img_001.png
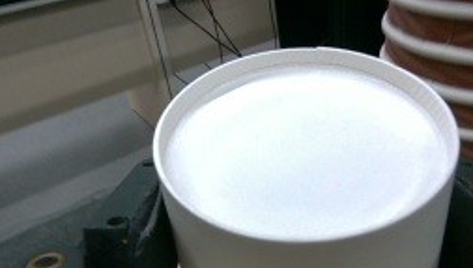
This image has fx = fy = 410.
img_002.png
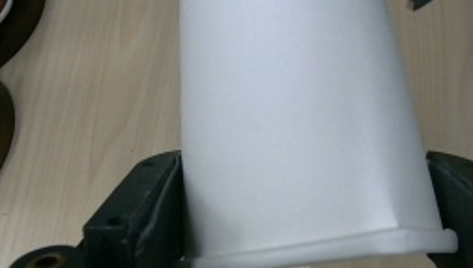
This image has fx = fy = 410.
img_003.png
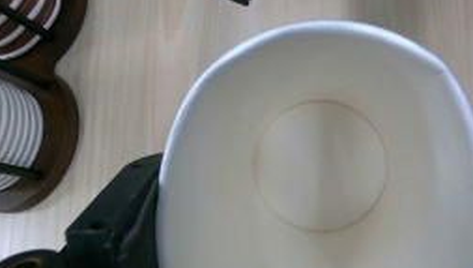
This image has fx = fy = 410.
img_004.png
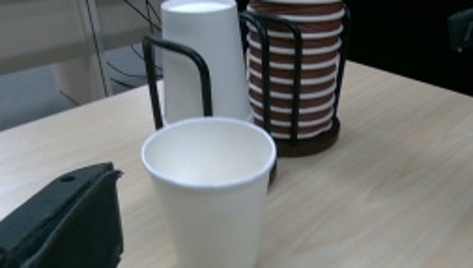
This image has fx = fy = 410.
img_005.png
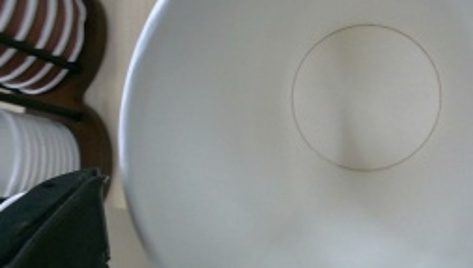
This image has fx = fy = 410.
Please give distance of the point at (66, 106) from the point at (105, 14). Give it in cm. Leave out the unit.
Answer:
7.9
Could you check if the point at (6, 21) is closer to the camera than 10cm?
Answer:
no
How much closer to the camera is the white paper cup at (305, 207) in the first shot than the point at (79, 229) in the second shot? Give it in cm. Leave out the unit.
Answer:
15.0
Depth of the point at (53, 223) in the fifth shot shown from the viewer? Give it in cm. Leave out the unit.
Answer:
7.1
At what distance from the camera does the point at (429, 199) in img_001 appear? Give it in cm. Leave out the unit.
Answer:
6.1
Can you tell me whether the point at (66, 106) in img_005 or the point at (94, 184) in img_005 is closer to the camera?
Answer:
point at (94, 184) in img_005
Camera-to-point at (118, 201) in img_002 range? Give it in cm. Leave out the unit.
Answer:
7.5
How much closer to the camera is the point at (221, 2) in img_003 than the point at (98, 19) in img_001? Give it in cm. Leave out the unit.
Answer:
106.4
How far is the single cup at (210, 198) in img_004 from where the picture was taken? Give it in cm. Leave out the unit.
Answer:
20.9
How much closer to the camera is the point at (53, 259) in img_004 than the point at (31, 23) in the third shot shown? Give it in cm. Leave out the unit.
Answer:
22.1
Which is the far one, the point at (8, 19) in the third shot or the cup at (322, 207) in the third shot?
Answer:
point at (8, 19) in the third shot
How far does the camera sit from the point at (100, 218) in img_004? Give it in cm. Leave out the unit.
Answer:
8.4
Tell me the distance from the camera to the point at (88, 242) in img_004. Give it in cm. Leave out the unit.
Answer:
7.9
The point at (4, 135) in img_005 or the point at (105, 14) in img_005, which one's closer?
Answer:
point at (4, 135) in img_005
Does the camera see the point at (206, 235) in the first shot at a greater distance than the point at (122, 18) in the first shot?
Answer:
no
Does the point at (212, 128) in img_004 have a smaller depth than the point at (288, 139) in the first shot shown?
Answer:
no
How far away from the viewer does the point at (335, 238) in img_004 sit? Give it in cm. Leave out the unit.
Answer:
29.1
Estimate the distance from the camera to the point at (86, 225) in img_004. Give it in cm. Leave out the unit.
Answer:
7.9
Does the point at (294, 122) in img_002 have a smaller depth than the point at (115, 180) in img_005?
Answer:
yes
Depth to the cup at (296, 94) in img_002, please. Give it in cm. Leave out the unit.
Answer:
7.1
